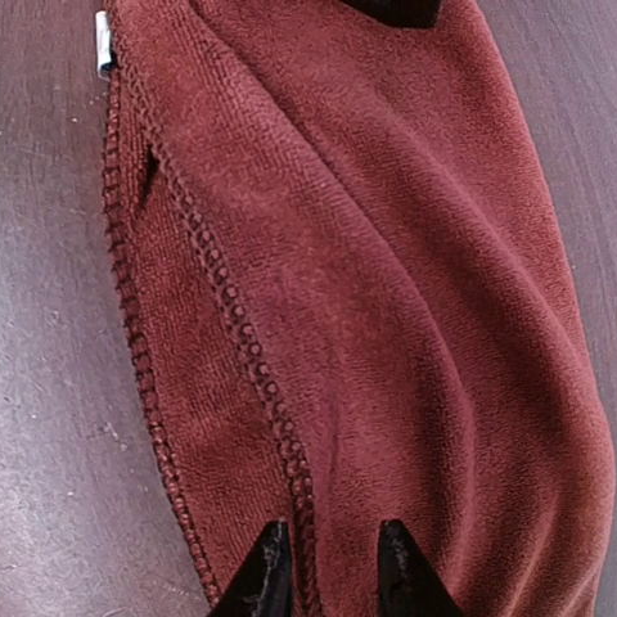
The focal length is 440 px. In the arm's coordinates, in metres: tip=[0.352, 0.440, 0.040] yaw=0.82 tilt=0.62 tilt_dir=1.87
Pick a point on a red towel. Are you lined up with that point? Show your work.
Red towel: at (357, 341)
Spot straight below the gripper: (319, 521)
Offset right in the picture ≈ 0.012 m
Offset up in the picture ≈ 0.048 m
Picture right, in the arm's axes = (cos(yaw), sin(yaw)) = (cos(0.82), sin(0.82)) = (0.682, 0.731)
Picture up, in the arm's axes = (-sin(yaw), cos(yaw)) = (-0.731, 0.682)
Move = offset right · picture right + offset up · picture up = 0.012 · (0.682, 0.731) + 0.048 · (-0.731, 0.682) = (-0.027, 0.042) m
Target = tip + move = (0.352, 0.440) + (-0.027, 0.042) = (0.325, 0.482) m
Length of the move = √((-0.027)² + 0.042²) = 0.050 m
Lined up (within 0.02 m)? 0.050 ≥ 0.02, so no
